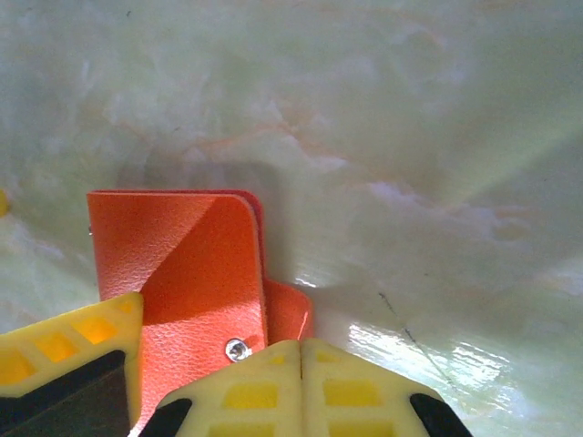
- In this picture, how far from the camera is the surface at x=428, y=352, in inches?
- Around 4.1 inches.
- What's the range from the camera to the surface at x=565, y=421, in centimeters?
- It's 9.5 centimeters away.
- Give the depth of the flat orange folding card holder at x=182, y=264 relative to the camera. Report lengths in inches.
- It's roughly 4.6 inches from the lens.
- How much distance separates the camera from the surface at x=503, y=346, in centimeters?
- It's roughly 9.7 centimeters from the lens.
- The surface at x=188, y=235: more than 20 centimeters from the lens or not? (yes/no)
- No
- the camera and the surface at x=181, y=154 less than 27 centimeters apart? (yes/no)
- Yes
